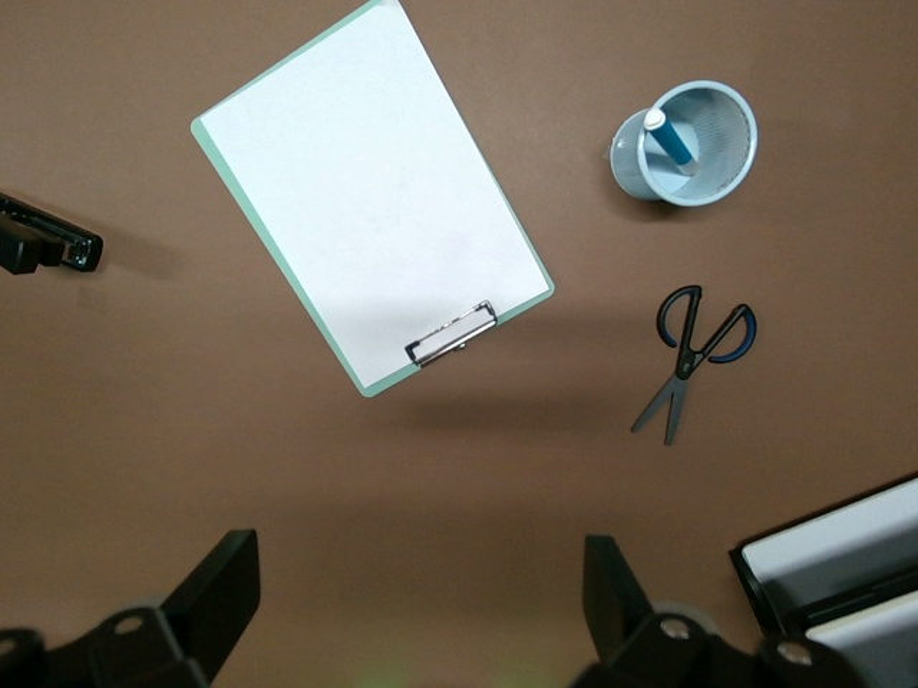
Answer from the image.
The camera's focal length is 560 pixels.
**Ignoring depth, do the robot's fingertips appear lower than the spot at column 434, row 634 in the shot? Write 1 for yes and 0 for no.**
0

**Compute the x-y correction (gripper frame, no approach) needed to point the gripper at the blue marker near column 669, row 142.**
176 mm to the right; 187 mm up

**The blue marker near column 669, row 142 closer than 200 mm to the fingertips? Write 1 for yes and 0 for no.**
0

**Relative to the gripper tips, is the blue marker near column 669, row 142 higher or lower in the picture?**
higher

